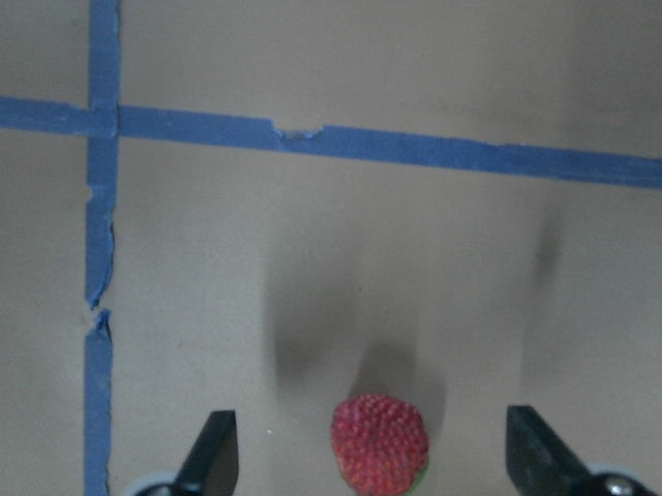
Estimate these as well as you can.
Q1. Depth to the point at x=38, y=422, please. [centimeters]
A1. About 17.3 cm

Q2. Give an estimate of the distance between the point at x=115, y=254 and the point at x=304, y=406. [centimeters]
A2. About 8.4 cm

Q3. What's the range from the camera to the point at x=228, y=161 in centimeters?
A3. About 15.6 cm

Q4. Find the depth of the point at x=306, y=68. [centimeters]
A4. About 15.1 cm

Q5. Tell me the distance between the camera and the point at x=249, y=381. [centimeters]
A5. About 17.1 cm

Q6. What's the z-distance of the point at x=573, y=172 from the camera in centimeters?
A6. About 15.6 cm

Q7. Estimate the camera's range to the point at x=115, y=254. [centimeters]
A7. About 16.2 cm

